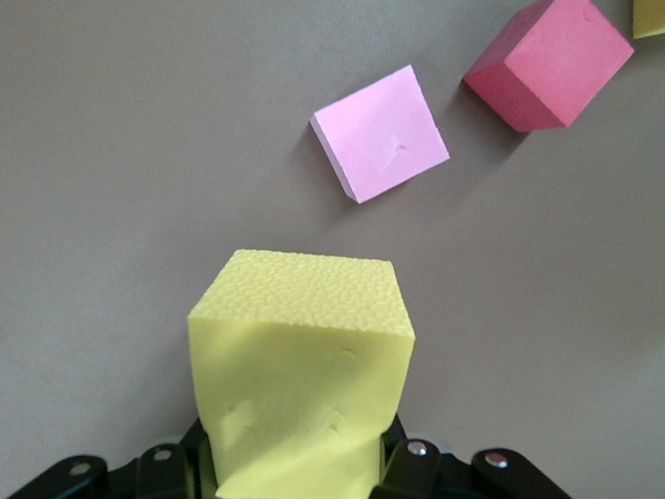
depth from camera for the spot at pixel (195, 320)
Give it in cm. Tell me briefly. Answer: Roughly 11.4 cm.
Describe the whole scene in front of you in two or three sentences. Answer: Your black gripper fingers, with visible screws, are at the bottom of the view on either side of a pale yellow block with a textured face. Beyond it, a light purple block and a deeper pink block sit on a plain grey surface, casting soft shadows. A bit of another yellow block shows at the top right corner.
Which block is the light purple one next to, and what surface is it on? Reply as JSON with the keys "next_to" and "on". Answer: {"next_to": "pink block", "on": "grey surface"}
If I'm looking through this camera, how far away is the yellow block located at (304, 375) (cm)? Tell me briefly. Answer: I'd say 11.8 cm.
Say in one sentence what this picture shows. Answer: A black gripper holds a pale yellow foam-like block above a plain grey surface, with a light purple block, a pink block and part of another yellow block farther off.
